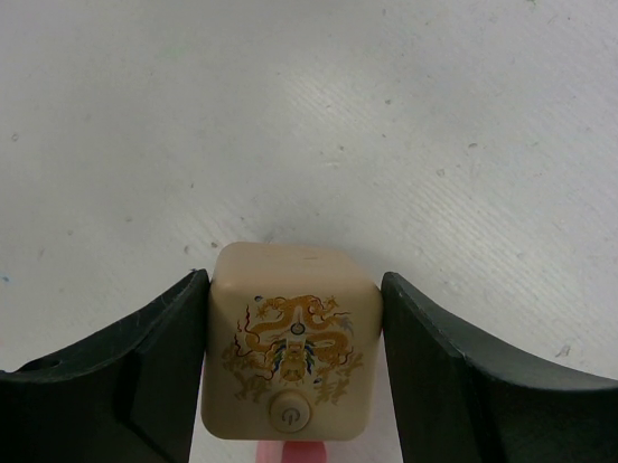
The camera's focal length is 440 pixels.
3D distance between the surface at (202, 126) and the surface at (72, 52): 0.090m
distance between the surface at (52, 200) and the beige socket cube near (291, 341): 0.181m
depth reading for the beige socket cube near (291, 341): 0.135m
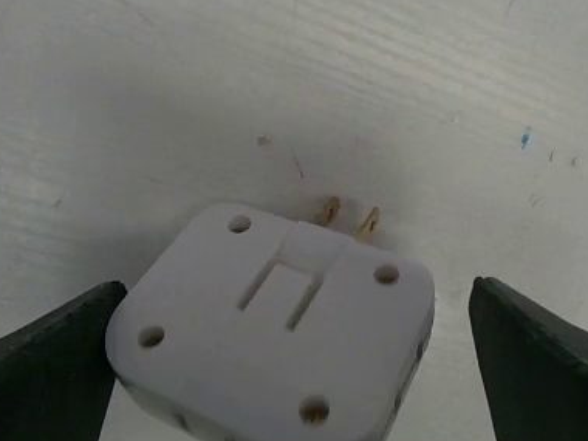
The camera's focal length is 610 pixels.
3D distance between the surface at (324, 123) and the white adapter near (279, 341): 0.067m
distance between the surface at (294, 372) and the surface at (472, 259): 0.087m
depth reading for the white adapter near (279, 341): 0.122m
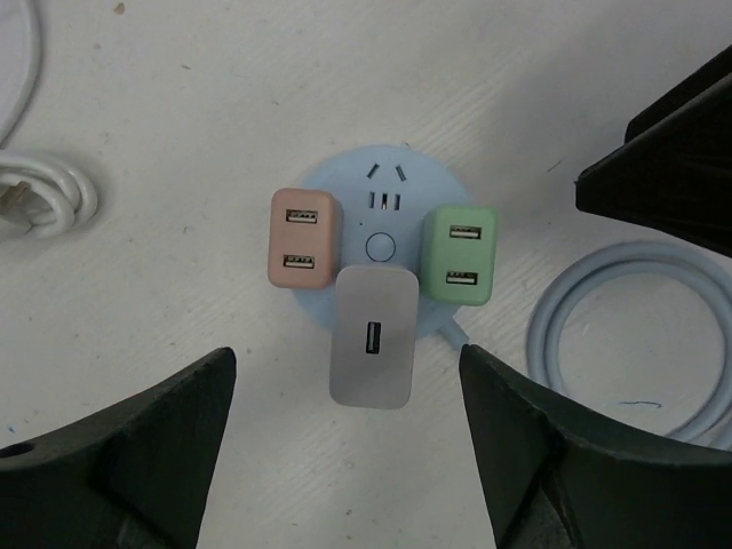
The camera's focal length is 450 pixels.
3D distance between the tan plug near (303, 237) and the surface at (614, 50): 0.202m
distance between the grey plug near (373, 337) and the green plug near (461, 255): 0.047m
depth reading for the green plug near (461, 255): 0.175m
